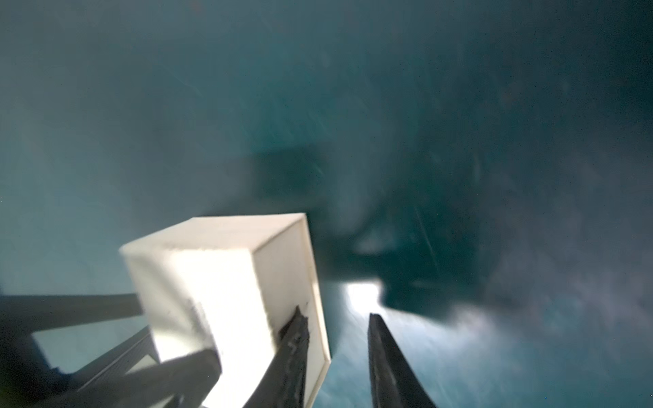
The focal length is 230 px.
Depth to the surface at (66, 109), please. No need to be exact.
Estimated at 6 in.

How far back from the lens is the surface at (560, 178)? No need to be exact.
I'd say 3 in.

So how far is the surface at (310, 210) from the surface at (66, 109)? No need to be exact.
~8 in

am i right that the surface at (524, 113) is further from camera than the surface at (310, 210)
no

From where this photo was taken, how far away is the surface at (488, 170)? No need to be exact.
Depth: 3 in.

